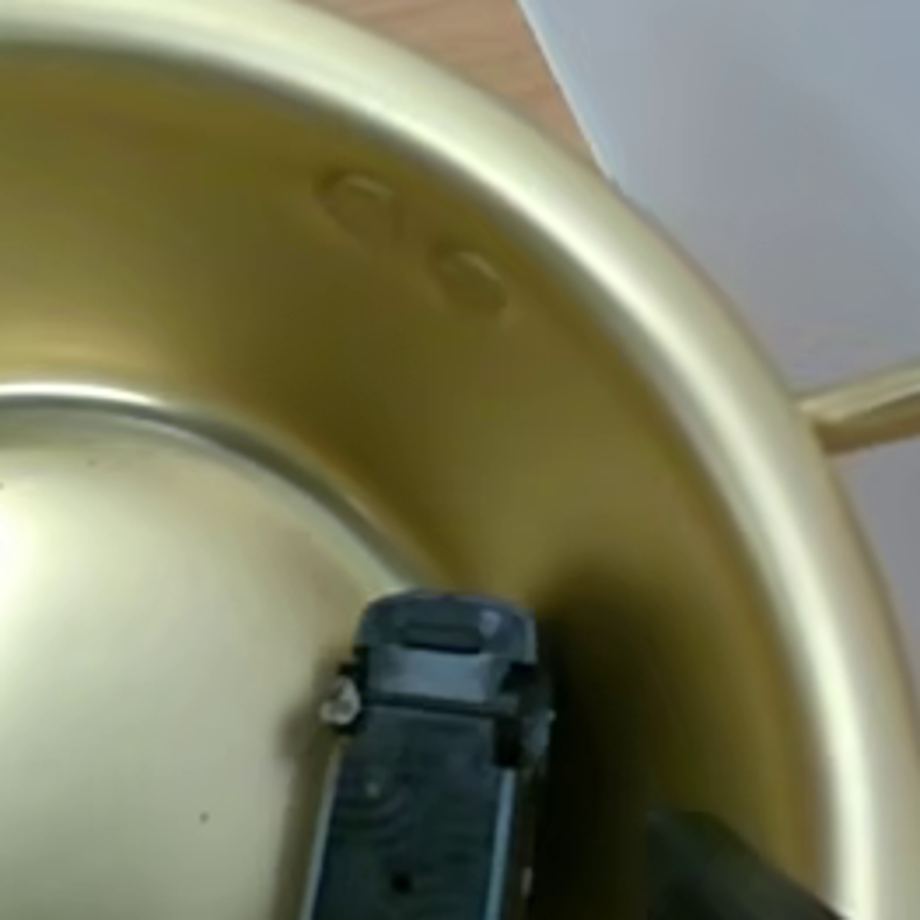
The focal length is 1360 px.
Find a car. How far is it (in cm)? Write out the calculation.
Location: (425, 865)
Endpoints: (316, 861), (527, 893)
Size in the image = sqrt((527 - 316)^2 + (893 - 861)^2) = 213 px
True size: about 2.6 cm
Distance from the camera = focal length * true size / size in the image = 1360 * 2.6 / 213 = 16.6 cm
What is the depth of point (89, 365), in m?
0.186
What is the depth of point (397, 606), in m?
0.175
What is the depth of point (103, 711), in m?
0.178
